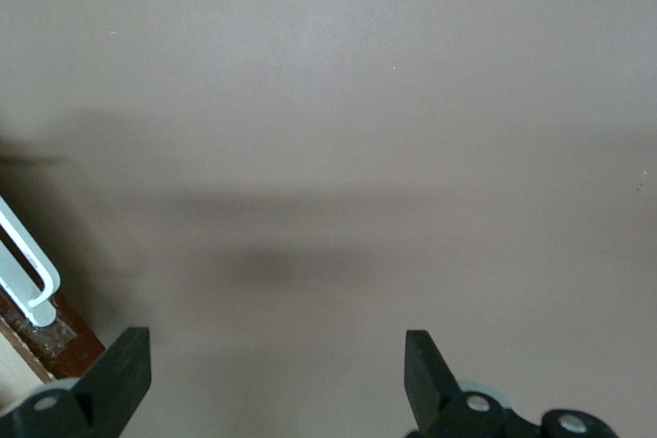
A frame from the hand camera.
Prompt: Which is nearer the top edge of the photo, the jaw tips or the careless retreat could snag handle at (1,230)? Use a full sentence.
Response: The careless retreat could snag handle at (1,230) is nearer the top of the photo than the jaw tips.

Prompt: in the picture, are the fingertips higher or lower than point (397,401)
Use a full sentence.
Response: The fingertips are higher in the picture.

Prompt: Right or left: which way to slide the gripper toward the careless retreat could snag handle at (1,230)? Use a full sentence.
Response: With the gripper as reference, the careless retreat could snag handle at (1,230) sits to the left.

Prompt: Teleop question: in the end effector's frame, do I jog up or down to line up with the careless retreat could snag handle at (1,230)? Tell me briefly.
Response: You'd move down.

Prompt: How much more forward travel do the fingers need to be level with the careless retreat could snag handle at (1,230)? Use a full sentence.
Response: Moving straight along its axis, the tool tip reaches the level of the careless retreat could snag handle at (1,230) after 9.8 inches.

